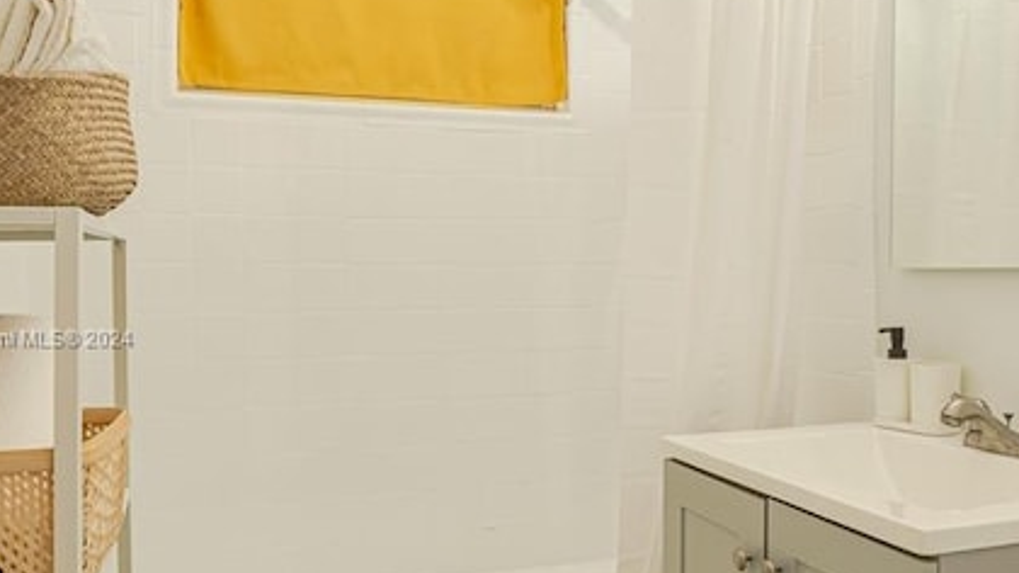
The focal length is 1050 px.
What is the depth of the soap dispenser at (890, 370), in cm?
188.0
